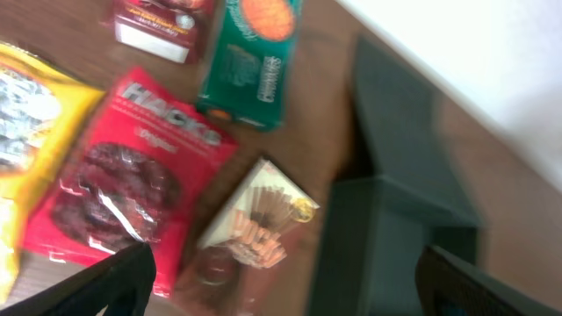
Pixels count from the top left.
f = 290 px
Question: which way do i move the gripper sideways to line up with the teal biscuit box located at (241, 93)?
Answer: left

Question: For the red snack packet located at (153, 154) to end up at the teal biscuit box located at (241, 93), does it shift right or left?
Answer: right

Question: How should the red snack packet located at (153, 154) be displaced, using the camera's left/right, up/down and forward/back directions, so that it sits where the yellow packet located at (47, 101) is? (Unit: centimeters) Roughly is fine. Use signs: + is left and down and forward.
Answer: (+7, -4, -2)

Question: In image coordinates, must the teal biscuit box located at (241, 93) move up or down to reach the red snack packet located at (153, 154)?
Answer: down

